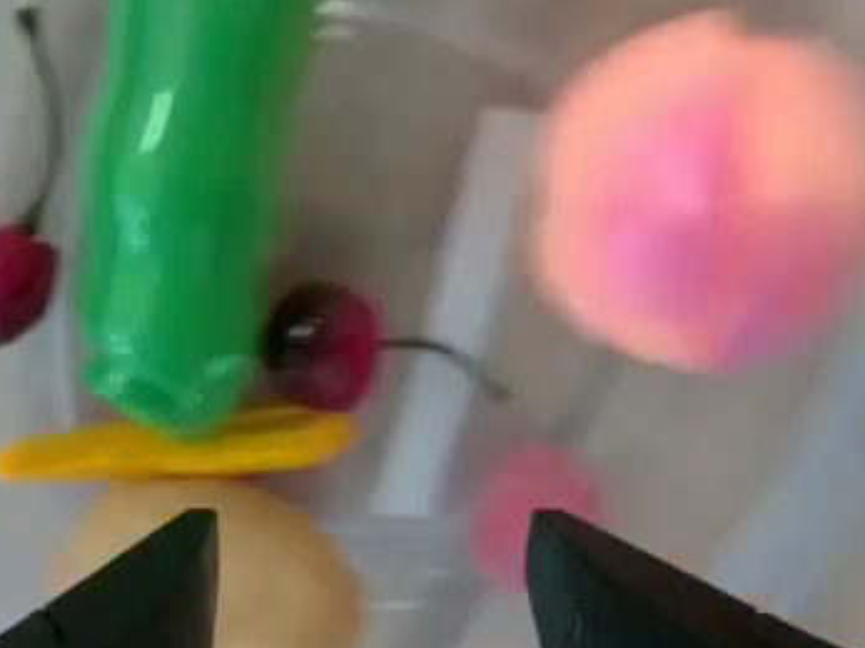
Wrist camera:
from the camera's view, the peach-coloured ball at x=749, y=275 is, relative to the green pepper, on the right.
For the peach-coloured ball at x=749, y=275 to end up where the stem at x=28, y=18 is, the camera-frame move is 10.7 cm left, 4.3 cm up and 1.3 cm forward.
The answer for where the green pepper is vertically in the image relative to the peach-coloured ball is up.
